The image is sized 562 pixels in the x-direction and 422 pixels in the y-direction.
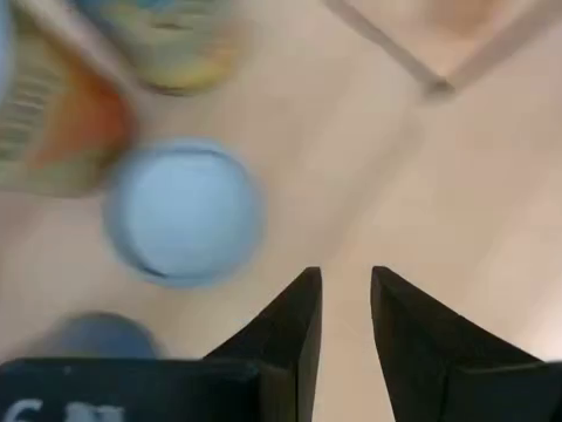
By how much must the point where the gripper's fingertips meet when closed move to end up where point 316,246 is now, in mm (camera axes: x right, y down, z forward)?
(1, -1, 90)

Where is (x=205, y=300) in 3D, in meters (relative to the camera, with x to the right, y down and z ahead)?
(-0.038, 0.045, 0.194)

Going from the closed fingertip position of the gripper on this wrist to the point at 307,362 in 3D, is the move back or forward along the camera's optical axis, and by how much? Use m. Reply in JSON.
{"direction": "back", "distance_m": 0.041}

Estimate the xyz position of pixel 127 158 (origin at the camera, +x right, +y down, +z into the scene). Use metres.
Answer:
(-0.076, -0.026, 0.193)

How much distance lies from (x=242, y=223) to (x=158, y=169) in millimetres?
43

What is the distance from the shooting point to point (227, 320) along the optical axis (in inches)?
7.65

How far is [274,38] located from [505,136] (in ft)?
0.55

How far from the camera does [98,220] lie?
192 mm

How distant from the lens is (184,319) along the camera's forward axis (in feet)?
0.63

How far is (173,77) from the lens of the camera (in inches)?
6.92

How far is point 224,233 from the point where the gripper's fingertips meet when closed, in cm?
7.6

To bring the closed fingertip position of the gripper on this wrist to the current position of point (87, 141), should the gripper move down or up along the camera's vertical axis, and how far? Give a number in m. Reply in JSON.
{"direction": "up", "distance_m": 0.046}

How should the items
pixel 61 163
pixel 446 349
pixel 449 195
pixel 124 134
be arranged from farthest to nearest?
pixel 449 195
pixel 124 134
pixel 61 163
pixel 446 349

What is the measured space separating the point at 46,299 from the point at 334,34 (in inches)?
7.83

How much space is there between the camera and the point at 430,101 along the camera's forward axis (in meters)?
0.20

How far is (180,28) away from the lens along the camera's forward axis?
138 millimetres

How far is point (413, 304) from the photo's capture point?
77mm

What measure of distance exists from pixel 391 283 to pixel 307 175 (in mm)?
115

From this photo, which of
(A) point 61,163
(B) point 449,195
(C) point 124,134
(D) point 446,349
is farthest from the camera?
(B) point 449,195

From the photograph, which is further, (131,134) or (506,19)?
(506,19)

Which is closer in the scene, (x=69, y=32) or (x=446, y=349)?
(x=446, y=349)

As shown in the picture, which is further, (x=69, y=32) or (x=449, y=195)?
(x=449, y=195)

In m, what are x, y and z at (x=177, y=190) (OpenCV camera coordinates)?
(-0.045, -0.009, 0.168)

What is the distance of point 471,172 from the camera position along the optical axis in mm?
245

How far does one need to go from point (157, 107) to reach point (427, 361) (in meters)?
0.18

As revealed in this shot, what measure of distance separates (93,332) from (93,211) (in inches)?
2.29

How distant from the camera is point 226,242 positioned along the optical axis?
0.558ft
